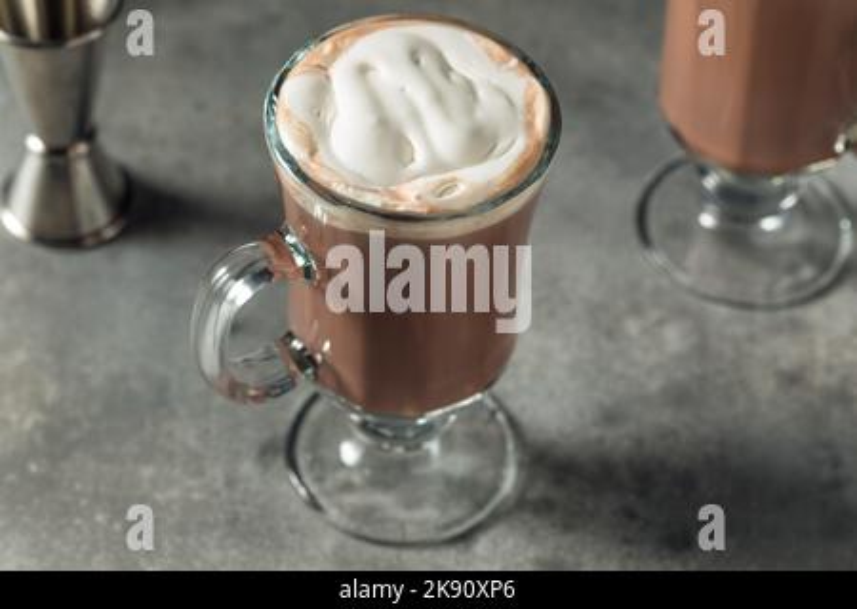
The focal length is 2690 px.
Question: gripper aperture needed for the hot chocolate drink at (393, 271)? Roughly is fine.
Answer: 8 centimeters or so.

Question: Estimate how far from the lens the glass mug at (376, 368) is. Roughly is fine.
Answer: 74 centimeters or so.

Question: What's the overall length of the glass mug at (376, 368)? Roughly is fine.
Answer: 14 centimeters or so.

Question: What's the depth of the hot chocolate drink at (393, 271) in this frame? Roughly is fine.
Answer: I'd say 71 centimeters.

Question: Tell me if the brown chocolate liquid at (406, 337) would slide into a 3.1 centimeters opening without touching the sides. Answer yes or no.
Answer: no

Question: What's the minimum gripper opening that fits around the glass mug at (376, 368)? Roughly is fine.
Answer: Maybe 9 centimeters.

